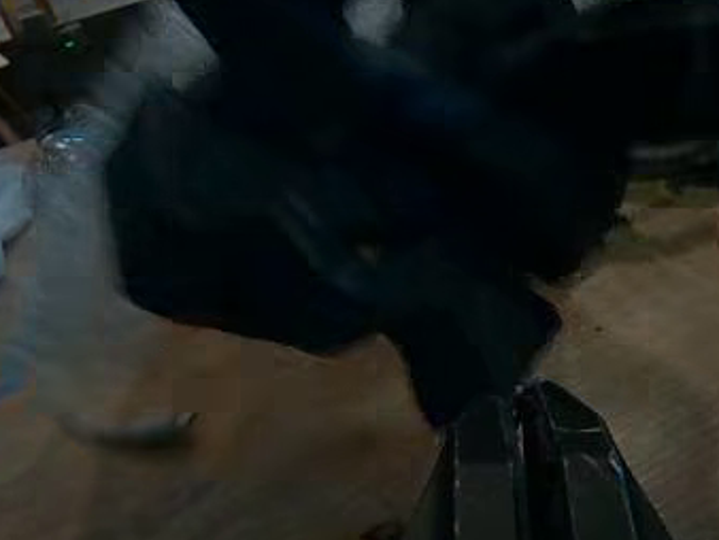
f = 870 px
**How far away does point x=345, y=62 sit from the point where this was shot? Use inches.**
I'd say 6.4 inches.

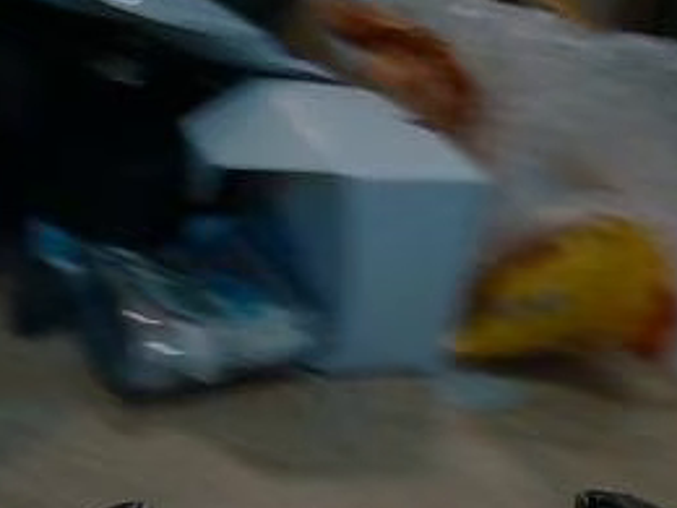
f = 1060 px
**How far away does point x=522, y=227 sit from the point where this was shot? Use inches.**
I'd say 13.3 inches.

